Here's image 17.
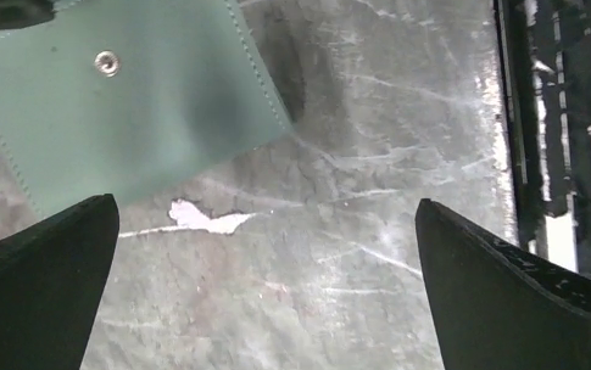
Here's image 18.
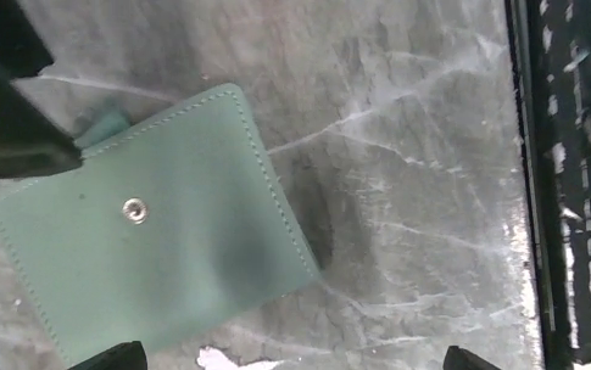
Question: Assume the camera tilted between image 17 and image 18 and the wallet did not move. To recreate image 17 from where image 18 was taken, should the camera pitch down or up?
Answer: down

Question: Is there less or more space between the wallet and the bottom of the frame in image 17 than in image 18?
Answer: more

